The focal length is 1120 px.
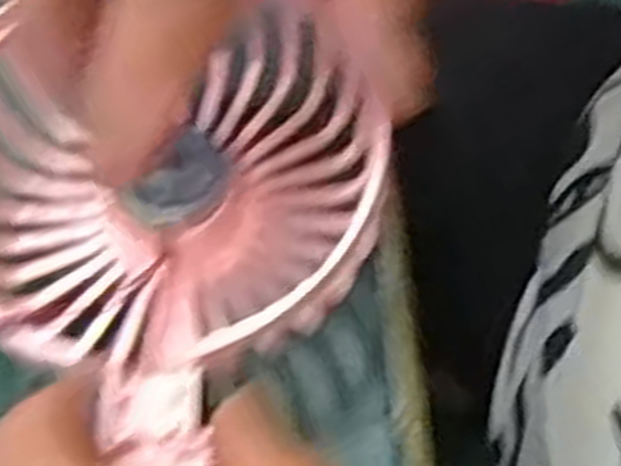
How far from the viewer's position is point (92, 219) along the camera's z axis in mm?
243

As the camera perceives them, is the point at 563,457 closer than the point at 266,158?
No

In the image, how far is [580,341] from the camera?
31.6 cm

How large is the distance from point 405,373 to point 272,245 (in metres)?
0.039

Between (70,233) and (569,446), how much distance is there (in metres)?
0.158

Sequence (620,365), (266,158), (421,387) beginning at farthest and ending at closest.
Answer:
1. (620,365)
2. (266,158)
3. (421,387)

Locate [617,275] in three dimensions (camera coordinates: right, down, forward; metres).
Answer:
(0.085, 0.012, 0.305)

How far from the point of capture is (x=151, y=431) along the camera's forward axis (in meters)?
0.202

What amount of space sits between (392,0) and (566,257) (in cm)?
16.1

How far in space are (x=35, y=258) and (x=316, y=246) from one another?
0.059 m

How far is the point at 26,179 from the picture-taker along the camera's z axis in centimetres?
24.7

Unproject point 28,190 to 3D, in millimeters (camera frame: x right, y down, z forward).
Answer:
(-60, -9, 246)

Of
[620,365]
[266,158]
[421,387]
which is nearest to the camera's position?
[421,387]

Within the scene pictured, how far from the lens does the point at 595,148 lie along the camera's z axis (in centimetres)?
34.1

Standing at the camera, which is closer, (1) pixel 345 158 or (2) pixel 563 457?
(1) pixel 345 158

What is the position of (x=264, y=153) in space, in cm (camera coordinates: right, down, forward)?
(-1.0, -1.8, 25.0)

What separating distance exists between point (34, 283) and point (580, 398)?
0.159 metres

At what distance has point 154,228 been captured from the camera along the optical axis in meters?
0.224

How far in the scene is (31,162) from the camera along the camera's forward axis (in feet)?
0.816

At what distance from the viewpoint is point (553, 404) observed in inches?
12.82

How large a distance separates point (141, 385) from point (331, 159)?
6.8cm

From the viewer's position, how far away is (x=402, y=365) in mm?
227

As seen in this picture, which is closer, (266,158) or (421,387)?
(421,387)
